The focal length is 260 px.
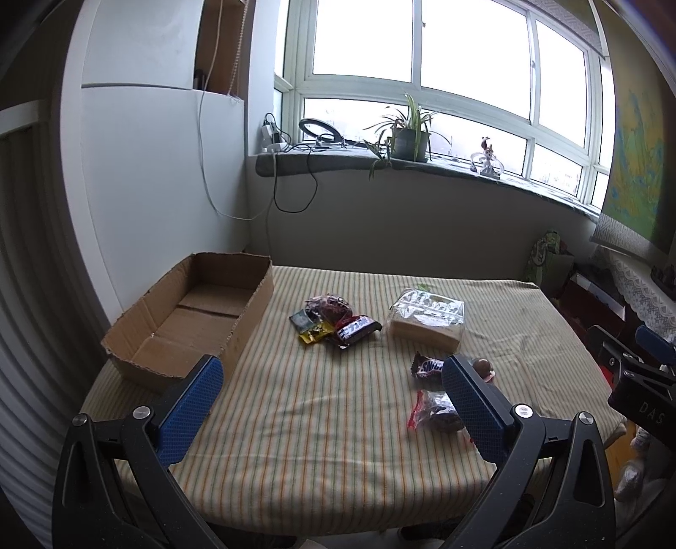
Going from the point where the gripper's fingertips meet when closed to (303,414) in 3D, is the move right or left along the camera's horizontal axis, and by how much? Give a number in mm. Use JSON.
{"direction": "left", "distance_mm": 32}

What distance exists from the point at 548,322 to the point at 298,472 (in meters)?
0.499

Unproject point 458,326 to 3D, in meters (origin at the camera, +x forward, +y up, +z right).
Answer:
(0.332, -0.064, 0.176)

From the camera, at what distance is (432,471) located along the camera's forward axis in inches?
7.55

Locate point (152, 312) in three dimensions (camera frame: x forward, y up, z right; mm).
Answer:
(324, -47, -274)

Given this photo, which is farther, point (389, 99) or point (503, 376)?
point (389, 99)

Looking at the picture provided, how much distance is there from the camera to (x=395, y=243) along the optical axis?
2.851ft

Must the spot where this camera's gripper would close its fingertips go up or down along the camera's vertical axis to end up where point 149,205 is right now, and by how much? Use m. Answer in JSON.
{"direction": "up", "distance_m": 0.169}

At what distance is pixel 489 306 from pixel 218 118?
2.525ft

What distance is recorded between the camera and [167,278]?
0.363 meters

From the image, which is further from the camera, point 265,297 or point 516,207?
point 516,207

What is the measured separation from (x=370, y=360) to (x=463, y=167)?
0.914 meters

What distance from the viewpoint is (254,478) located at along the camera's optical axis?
0.181m

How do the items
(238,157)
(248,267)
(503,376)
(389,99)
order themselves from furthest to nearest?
(389,99)
(238,157)
(248,267)
(503,376)

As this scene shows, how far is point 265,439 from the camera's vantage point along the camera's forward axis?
21.9cm

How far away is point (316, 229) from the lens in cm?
86.5

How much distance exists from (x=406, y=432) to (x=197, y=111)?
2.279ft

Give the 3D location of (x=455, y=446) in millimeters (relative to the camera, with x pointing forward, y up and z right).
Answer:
(214, -176, 130)

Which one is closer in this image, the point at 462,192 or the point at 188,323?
the point at 188,323

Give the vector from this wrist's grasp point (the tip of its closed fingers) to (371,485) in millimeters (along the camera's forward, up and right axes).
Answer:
(53, -154, 35)

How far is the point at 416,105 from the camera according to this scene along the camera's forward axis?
735 millimetres

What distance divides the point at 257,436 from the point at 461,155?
1742 millimetres

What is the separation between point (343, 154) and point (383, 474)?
2.669 ft

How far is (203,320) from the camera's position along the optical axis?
0.362 m

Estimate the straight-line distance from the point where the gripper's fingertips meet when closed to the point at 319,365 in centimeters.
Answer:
19.6

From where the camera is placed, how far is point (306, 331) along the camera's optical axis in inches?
14.13

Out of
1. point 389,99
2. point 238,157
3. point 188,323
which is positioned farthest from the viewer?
point 389,99
